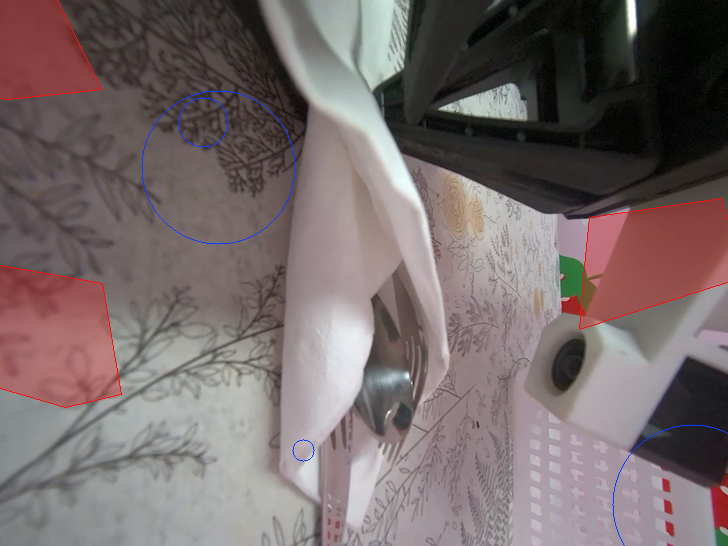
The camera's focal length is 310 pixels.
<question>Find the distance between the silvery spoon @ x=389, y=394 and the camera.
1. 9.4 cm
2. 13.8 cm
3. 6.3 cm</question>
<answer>1.</answer>
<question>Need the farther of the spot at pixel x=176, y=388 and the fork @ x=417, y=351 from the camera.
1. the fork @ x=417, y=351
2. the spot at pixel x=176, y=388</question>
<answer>1.</answer>
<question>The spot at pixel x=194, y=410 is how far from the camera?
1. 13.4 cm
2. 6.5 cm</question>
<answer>2.</answer>
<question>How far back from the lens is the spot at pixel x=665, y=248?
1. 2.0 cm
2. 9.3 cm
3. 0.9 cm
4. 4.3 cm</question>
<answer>2.</answer>
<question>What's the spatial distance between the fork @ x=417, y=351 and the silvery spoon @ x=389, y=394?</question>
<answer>1.7 cm</answer>
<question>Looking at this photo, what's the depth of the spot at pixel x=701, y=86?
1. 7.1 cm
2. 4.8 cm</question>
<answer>1.</answer>
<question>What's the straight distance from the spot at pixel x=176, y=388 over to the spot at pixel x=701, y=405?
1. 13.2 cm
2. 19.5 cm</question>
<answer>1.</answer>
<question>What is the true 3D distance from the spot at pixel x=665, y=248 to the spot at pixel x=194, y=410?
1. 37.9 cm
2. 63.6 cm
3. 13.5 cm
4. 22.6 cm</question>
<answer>3.</answer>
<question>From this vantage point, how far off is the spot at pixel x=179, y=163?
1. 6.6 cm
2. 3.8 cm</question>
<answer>1.</answer>
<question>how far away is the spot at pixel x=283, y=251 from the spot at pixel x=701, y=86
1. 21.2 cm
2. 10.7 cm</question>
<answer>2.</answer>
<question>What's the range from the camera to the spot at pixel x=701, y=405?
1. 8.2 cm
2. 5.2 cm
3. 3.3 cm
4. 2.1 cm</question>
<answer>1.</answer>
